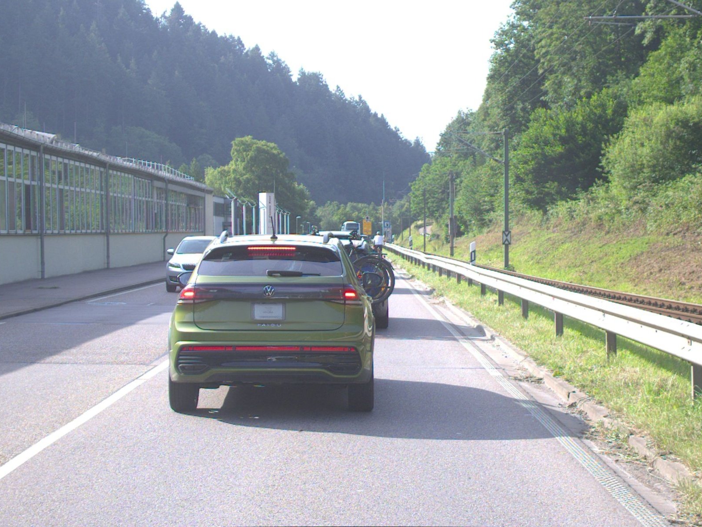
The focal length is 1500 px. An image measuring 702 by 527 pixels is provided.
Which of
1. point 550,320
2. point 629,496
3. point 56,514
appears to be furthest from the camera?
point 550,320

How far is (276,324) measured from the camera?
11.6 m

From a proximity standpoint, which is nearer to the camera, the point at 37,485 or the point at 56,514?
the point at 56,514

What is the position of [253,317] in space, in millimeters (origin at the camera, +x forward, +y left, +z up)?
(11524, 745, -413)

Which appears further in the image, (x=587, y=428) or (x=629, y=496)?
(x=587, y=428)

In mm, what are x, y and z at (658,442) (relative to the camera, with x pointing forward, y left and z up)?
(10762, -2201, -1267)

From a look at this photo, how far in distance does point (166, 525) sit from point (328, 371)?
3560 millimetres

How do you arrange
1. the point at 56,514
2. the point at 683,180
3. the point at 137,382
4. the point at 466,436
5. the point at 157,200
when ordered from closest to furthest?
the point at 56,514 < the point at 466,436 < the point at 137,382 < the point at 157,200 < the point at 683,180

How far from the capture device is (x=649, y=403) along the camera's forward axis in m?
12.8

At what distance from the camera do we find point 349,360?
37.8 feet

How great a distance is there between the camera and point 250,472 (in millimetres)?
9663

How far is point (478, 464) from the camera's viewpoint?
1016cm

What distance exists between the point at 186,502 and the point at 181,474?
3.53ft

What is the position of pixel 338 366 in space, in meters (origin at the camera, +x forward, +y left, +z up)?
(11.44, 0.10, -0.78)

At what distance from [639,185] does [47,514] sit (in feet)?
227

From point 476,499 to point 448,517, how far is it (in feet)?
1.94

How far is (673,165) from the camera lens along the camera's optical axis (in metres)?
73.5

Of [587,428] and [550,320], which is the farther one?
[550,320]

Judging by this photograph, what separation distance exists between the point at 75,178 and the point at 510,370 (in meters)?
33.0

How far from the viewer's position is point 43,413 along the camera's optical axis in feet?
42.3

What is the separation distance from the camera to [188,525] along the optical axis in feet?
26.2

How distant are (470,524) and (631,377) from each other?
22.6ft

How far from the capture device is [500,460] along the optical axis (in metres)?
10.4
